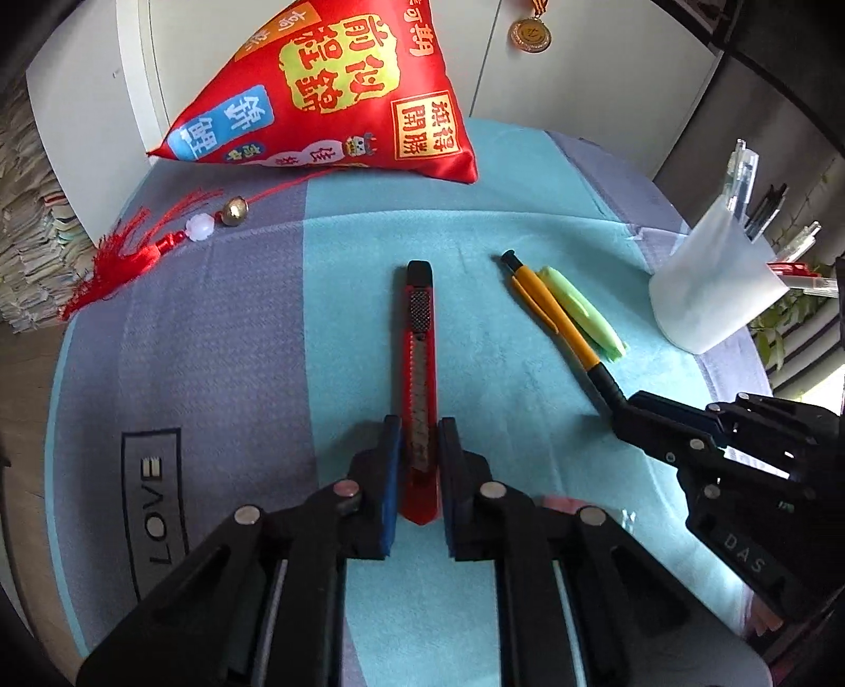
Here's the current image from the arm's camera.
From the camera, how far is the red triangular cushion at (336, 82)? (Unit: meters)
0.119 m
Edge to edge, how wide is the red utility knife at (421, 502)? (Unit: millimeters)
13 mm
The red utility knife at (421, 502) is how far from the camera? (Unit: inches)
4.3 in
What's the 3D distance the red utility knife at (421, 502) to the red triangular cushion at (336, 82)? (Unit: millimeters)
195 mm
